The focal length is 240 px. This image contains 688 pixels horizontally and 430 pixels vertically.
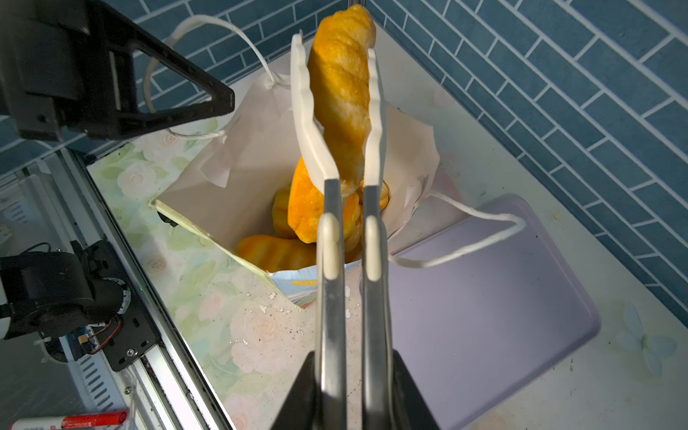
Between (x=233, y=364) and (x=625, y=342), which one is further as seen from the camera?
(x=625, y=342)

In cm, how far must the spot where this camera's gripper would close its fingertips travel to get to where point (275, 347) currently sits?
36.1

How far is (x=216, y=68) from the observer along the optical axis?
542mm

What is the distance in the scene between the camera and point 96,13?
11.4 cm

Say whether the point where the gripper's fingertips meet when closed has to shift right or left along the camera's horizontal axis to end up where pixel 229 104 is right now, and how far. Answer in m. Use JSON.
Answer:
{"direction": "left", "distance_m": 0.088}

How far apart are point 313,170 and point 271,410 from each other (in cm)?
41.4

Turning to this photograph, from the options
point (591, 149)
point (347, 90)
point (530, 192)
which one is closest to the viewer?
point (347, 90)

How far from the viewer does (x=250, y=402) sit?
0.380 metres

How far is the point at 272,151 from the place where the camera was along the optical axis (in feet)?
0.910

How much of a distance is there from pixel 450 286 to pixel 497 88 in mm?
384

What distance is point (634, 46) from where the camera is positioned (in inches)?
12.75

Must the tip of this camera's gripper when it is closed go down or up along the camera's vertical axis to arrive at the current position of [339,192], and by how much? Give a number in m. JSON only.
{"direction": "up", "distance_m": 0.062}

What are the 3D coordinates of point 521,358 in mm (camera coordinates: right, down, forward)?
(299, 217, 421)

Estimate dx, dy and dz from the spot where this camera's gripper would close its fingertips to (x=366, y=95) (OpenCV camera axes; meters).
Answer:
(0.010, -0.116, 0.036)

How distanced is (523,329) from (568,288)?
128 mm

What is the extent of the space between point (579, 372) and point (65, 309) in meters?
0.769

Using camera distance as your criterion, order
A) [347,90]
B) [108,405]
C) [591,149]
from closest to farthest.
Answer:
1. [347,90]
2. [108,405]
3. [591,149]

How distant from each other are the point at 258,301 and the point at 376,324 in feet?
1.313

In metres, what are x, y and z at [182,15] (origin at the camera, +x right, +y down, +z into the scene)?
(-0.297, -0.349, 0.431)

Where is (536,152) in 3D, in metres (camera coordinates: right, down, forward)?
(0.387, -0.142, 0.502)

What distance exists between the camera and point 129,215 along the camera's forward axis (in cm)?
44.7

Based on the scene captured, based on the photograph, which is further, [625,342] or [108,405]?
[625,342]

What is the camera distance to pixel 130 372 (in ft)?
1.240

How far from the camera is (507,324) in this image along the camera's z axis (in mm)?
434

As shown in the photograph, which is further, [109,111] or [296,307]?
[296,307]

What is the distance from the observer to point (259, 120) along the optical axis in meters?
0.238

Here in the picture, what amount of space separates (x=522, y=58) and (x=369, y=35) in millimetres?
446
